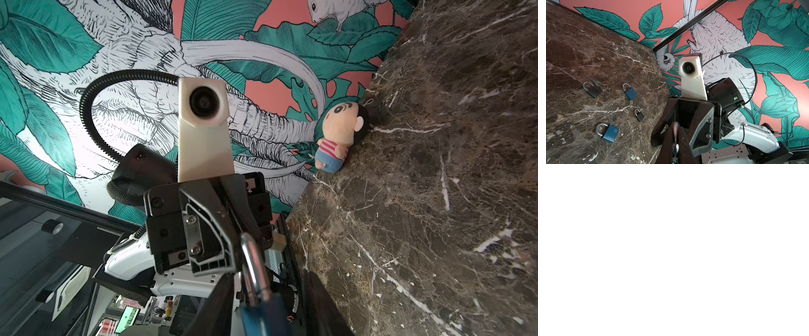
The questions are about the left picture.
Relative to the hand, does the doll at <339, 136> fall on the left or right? Right.
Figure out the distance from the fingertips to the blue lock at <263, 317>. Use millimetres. 27 millimetres.
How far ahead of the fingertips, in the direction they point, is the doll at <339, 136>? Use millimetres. 390 millimetres.
